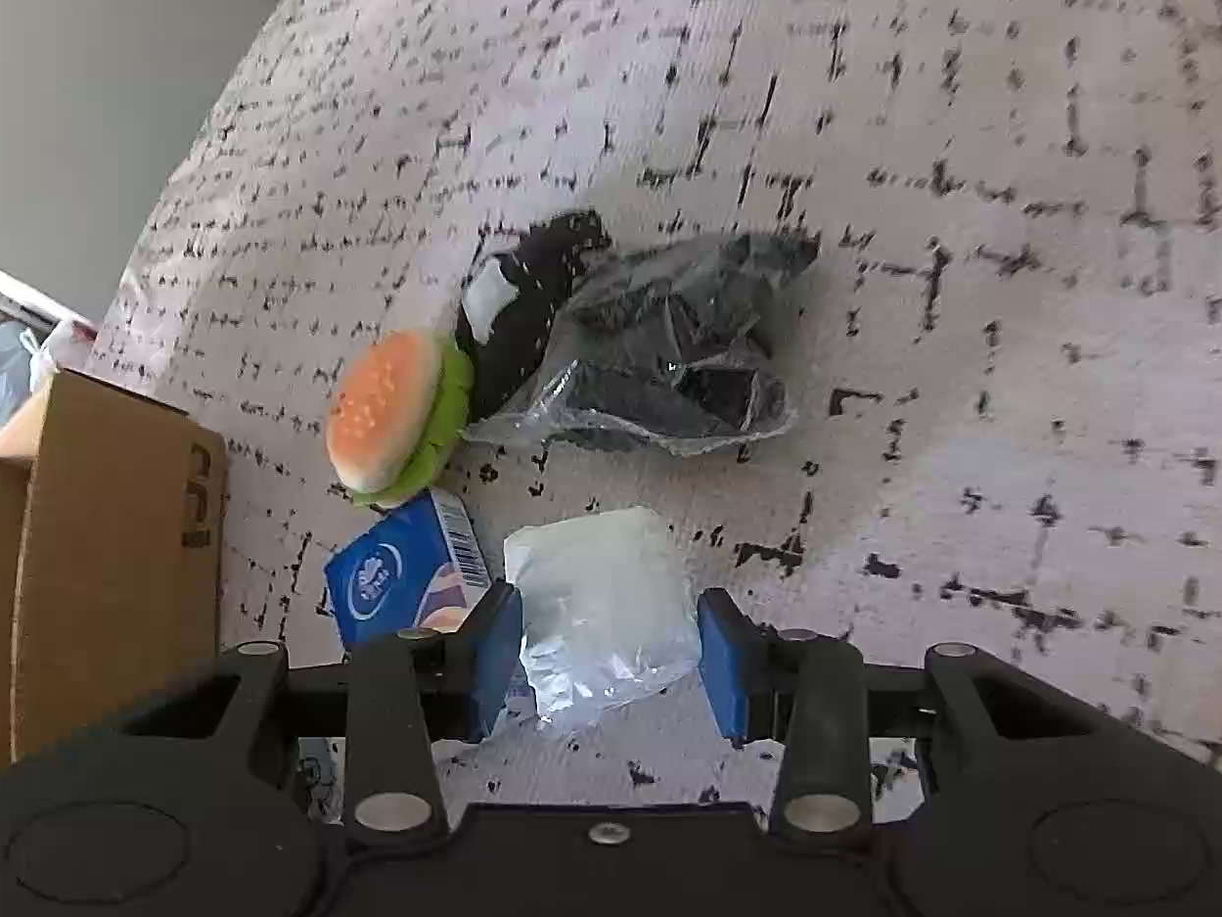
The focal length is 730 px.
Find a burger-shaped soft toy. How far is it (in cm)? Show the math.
Position in the image: (400, 405)
Endpoints: (356, 501), (435, 333)
Apparent size = sqrt((435 - 356)^2 + (501 - 333)^2) = 186 px
True size: about 5.8 cm
Depth = focal length * true size / apparent size = 730 * 5.8 / 186 = 22.8 cm
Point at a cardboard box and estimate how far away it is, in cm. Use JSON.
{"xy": [90, 573], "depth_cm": 23.3}
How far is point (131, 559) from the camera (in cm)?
25.2
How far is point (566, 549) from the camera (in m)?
0.140
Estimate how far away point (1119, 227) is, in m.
0.157
